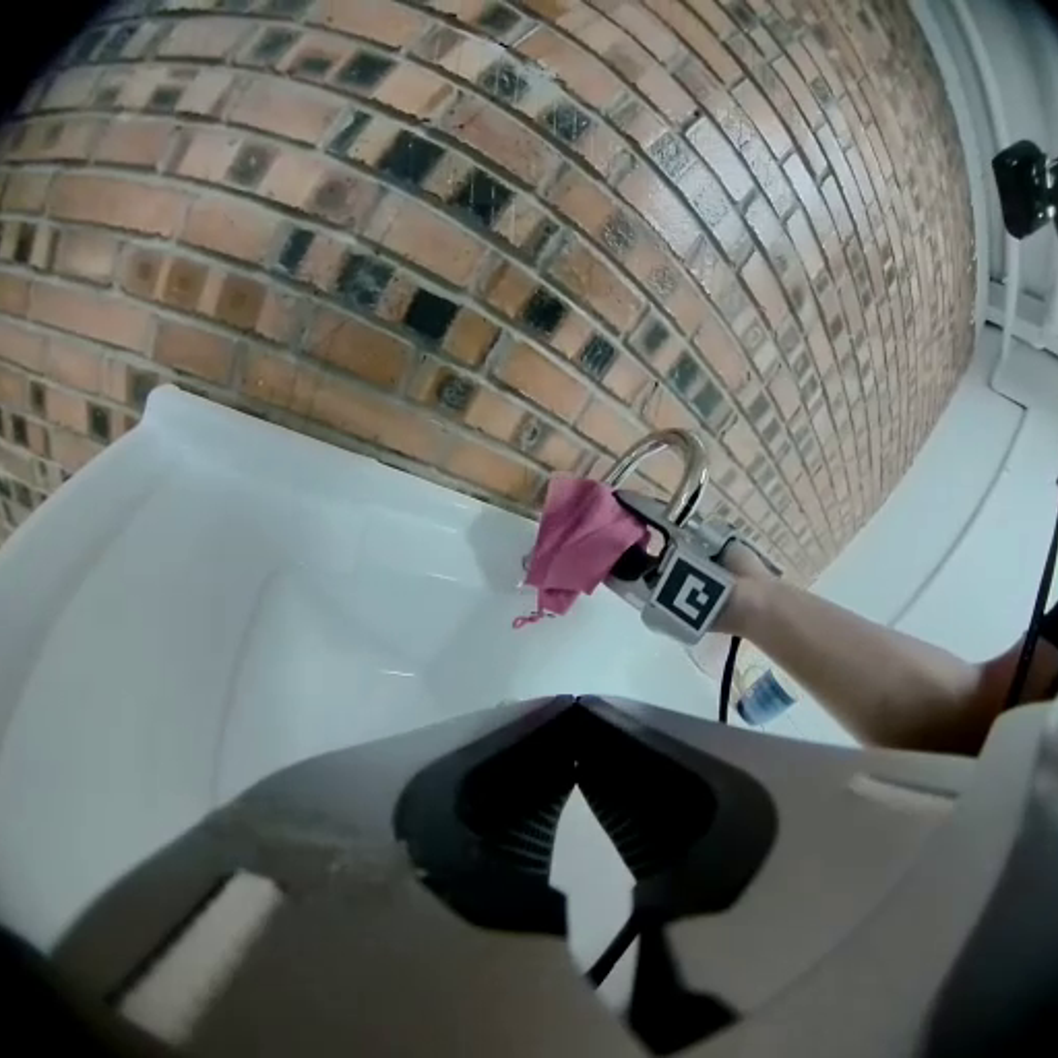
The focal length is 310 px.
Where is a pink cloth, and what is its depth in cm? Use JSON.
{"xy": [585, 530], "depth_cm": 31.2}
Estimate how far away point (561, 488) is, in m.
0.341
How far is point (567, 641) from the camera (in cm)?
43.5
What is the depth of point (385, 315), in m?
0.239
